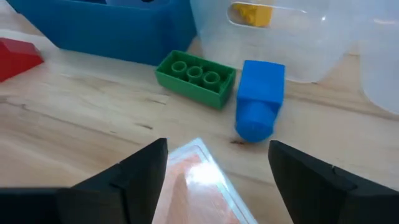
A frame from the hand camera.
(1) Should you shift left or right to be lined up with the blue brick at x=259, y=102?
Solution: right
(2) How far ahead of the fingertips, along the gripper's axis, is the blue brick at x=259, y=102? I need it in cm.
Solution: 3.9 centimeters
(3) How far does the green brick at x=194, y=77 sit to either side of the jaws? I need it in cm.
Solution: 1.5 centimeters left
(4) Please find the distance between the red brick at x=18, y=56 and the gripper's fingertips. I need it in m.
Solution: 0.246 meters
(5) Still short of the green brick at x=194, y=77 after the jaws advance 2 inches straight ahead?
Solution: yes
